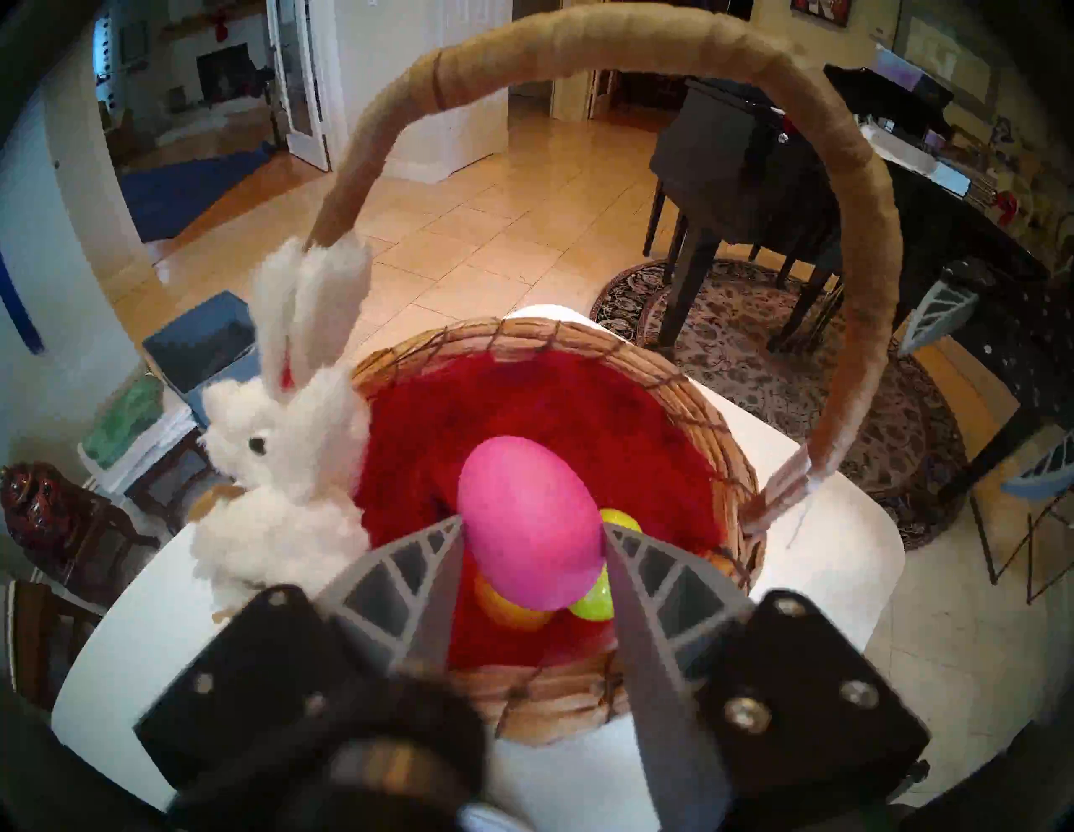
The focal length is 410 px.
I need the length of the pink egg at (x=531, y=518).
Best guess, 5.7 cm.
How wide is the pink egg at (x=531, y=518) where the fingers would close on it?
I'd say 4.0 cm.
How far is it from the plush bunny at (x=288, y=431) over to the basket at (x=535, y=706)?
It comes to 12.2 cm.
